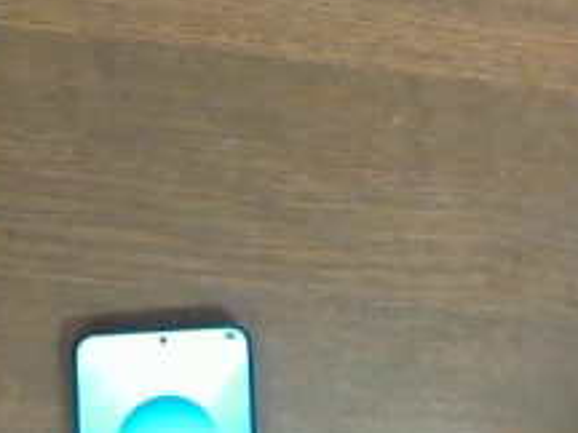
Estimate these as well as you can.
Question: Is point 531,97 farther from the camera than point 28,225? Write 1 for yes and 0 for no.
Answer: 1

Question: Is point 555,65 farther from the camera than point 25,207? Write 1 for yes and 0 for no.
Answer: 1

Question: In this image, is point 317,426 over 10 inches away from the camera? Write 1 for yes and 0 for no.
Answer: 1

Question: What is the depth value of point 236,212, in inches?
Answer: 14.9 inches

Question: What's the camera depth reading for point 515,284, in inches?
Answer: 16.5 inches

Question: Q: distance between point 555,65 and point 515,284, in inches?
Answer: 4.2 inches

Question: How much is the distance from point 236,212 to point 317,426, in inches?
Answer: 3.9 inches

